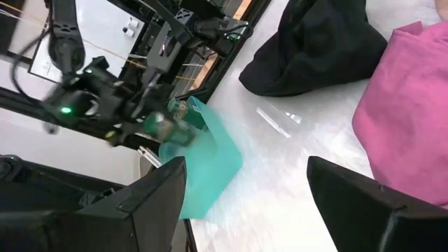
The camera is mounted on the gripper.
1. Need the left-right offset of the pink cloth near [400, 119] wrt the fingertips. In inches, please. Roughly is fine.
My estimate is 6in right.
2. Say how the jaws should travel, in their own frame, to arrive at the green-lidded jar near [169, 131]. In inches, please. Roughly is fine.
It's 5in left, 5in down and 13in forward in the gripper's frame.
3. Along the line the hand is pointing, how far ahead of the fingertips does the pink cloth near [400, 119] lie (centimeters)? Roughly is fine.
The pink cloth near [400, 119] is 11cm ahead.
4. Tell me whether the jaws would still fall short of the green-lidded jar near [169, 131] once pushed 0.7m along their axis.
no
